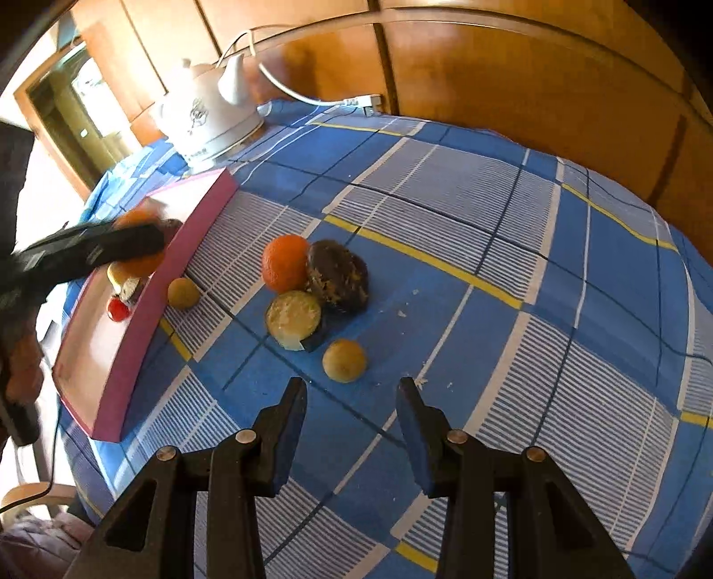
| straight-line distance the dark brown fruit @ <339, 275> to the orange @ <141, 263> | 10.7 cm. |
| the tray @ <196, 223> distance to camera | 22.6 cm. |
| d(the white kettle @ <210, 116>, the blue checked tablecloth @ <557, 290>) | 44.5 cm. |
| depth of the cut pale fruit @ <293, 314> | 15.3 cm. |
